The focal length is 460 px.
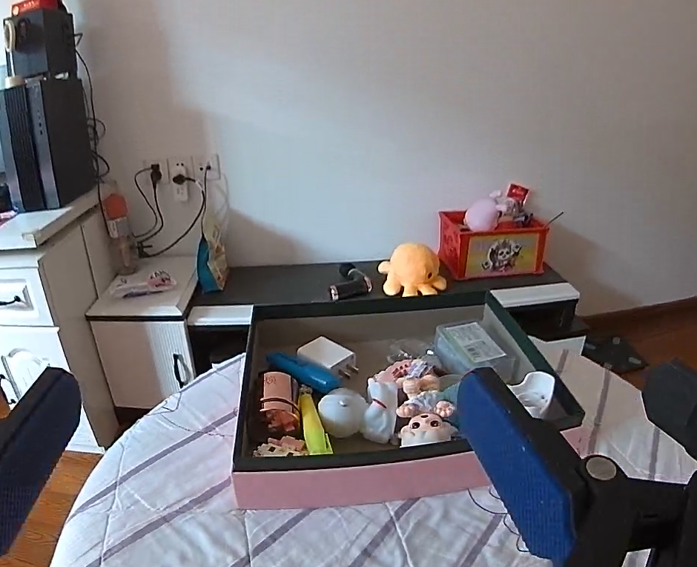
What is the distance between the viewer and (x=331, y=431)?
376 mm

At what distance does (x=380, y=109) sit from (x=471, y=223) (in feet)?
1.530

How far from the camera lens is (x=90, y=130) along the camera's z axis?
4.155 feet

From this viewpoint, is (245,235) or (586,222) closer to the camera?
(245,235)

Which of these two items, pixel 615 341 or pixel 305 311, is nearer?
pixel 305 311

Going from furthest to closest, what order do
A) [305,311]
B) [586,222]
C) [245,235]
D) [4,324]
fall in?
[586,222] > [245,235] > [4,324] > [305,311]

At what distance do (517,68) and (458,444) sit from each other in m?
1.451

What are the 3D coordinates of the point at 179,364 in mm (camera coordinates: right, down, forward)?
(-476, 238, 1230)

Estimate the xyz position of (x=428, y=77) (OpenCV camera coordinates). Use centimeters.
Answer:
(28.0, -65.4, 136.5)

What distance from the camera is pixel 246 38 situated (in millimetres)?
1247

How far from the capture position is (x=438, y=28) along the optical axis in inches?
51.34

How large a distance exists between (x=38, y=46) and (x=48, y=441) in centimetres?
132.3

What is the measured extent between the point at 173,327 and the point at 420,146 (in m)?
0.958

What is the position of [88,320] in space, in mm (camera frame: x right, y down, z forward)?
(-730, 119, 1147)

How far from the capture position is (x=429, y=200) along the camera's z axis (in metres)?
1.528

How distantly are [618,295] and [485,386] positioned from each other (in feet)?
6.831

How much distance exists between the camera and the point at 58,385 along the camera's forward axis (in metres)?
0.091

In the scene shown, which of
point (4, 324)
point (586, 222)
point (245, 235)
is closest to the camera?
point (4, 324)

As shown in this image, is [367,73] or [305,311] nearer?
[305,311]

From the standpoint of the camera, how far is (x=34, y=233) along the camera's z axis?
890 millimetres

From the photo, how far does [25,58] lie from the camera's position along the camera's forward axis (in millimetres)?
911

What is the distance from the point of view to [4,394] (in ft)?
3.403

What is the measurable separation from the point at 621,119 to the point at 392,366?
1641 millimetres
